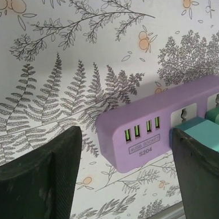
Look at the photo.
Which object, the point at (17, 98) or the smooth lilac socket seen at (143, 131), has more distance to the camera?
The smooth lilac socket seen at (143, 131), I'd say.
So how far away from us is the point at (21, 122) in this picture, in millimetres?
Its depth is about 173 mm.
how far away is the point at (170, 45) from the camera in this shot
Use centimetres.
The point at (170, 45) sits about 21.5 cm away.
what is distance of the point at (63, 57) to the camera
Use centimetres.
Approximately 17.2 cm.
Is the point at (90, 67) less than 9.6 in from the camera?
Yes.
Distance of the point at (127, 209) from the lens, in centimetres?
I'd estimate 26.3 cm.
